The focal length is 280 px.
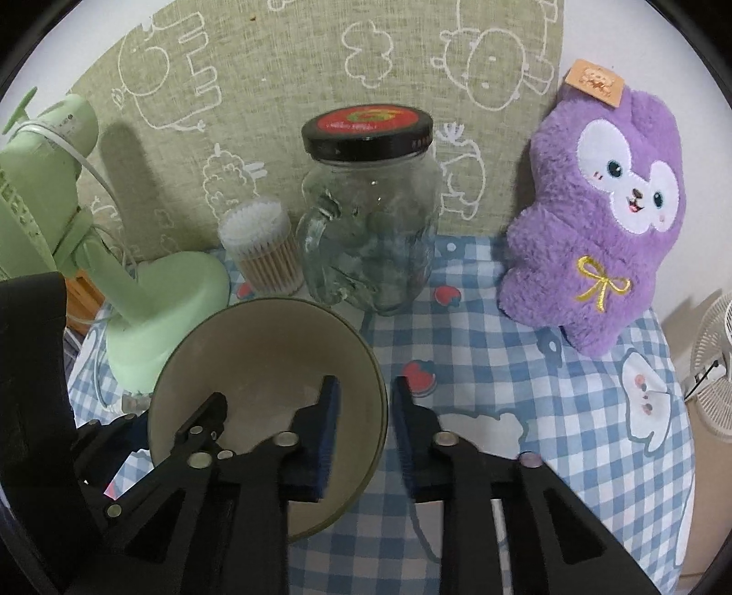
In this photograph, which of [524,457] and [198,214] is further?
[198,214]

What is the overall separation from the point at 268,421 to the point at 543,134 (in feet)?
0.863

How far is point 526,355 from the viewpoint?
184mm

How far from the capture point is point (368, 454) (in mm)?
102

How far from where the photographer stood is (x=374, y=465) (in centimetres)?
9.7

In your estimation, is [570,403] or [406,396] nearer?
[406,396]

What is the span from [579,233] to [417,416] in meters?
0.149

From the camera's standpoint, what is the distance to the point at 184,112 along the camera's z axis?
159 millimetres

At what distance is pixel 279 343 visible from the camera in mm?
159

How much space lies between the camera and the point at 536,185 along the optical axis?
163 millimetres

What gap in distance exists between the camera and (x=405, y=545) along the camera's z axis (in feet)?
0.405

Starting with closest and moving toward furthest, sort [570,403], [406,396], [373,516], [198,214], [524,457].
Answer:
1. [524,457]
2. [406,396]
3. [373,516]
4. [570,403]
5. [198,214]

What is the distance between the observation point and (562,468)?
13.2 centimetres

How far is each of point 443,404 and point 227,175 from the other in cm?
26.4

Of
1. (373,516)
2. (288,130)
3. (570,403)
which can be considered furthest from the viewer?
(288,130)

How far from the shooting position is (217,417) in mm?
142

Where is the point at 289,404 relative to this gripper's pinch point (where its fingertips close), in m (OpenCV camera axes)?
(-0.046, 0.018, 0.031)

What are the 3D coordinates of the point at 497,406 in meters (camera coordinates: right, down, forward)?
(0.090, 0.062, 0.168)

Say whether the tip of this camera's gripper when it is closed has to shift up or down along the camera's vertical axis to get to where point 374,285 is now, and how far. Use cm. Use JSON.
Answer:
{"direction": "up", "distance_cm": 5.6}

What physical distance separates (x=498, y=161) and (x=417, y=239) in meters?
0.115

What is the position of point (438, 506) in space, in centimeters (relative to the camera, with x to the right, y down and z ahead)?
(4.5, 11.5, 13.6)

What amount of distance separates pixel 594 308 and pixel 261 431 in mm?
231

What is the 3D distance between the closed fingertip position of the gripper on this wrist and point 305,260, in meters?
0.080

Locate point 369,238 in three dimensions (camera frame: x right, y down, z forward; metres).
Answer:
(0.003, -0.042, 0.152)

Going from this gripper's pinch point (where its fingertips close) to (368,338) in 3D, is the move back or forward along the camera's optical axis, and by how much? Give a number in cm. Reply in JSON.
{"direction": "forward", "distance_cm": 8.0}

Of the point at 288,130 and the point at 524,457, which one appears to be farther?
the point at 288,130

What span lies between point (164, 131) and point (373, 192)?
22.1 centimetres
